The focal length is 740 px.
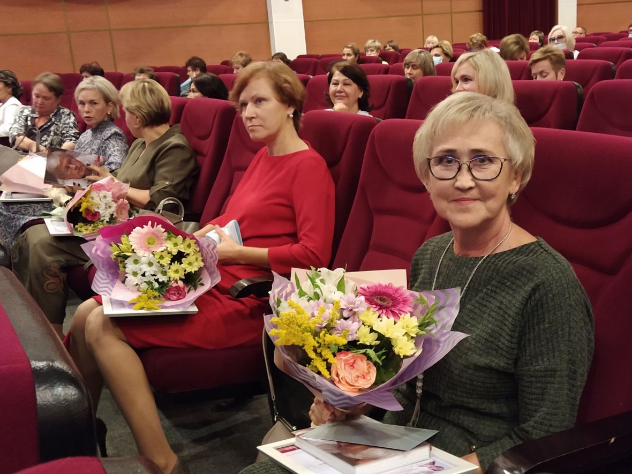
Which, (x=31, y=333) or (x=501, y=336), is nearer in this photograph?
(x=31, y=333)

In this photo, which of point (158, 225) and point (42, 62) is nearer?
point (158, 225)

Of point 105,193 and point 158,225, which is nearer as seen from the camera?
point 158,225

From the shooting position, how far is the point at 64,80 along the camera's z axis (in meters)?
8.20

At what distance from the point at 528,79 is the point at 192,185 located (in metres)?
2.19

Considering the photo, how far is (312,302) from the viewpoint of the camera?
1.13m

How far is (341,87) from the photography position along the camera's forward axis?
3.89 meters

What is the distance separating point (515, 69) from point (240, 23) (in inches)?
271

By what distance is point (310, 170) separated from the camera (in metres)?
2.17

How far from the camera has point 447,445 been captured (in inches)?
50.0

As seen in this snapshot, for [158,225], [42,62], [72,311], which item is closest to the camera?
[158,225]

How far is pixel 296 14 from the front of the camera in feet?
35.7

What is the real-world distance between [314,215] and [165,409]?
938 millimetres

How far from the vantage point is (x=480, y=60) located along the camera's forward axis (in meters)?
3.17

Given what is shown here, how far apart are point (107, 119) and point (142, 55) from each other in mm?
7072

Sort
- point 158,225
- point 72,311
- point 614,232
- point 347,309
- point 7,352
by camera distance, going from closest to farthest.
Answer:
point 7,352, point 347,309, point 614,232, point 158,225, point 72,311

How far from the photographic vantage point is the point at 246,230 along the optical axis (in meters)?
2.22

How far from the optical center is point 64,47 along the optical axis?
10.1 meters

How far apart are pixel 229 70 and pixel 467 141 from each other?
24.4 ft

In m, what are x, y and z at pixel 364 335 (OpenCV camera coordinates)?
(0.07, 0.14, 1.07)

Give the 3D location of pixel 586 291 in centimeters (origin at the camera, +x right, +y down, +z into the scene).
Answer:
(52, 10, 138)

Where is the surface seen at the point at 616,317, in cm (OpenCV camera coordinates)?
(54, 14, 129)

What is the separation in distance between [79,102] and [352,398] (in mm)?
3014
